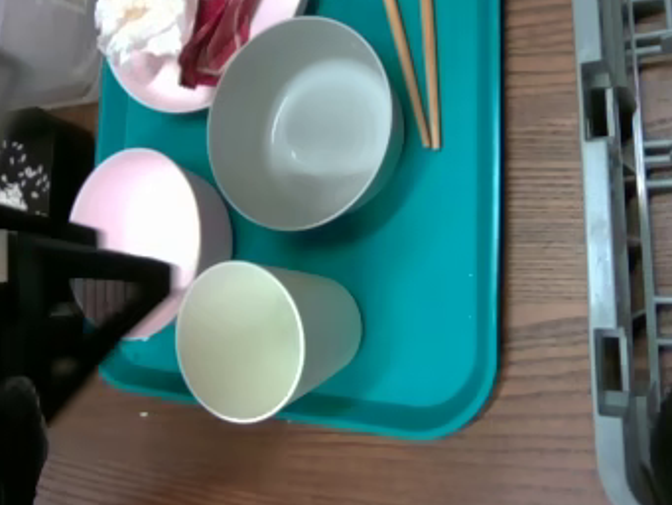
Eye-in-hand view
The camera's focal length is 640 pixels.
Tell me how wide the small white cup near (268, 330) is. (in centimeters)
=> 9.0 centimeters
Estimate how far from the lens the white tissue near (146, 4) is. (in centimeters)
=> Estimated at 44.1 centimeters.
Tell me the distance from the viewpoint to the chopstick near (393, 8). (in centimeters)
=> The chopstick near (393, 8) sits about 38.0 centimeters away.
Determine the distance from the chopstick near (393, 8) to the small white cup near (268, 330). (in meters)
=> Just about 0.199 meters.
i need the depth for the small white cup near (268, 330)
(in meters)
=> 0.314 meters, roughly.
